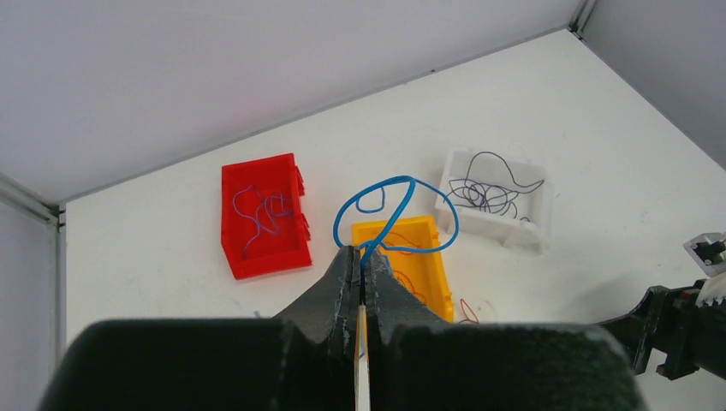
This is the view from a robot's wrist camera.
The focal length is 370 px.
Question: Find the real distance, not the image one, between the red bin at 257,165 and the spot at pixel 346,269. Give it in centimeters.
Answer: about 53.2 centimeters

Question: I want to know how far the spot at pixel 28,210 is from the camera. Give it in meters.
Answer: about 0.658 meters

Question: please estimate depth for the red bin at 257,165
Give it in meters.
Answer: about 0.609 meters

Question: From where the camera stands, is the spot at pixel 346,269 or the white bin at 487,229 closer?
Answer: the spot at pixel 346,269

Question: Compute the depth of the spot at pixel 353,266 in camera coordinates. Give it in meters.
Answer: about 0.116 meters

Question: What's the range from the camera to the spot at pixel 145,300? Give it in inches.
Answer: about 23.2 inches

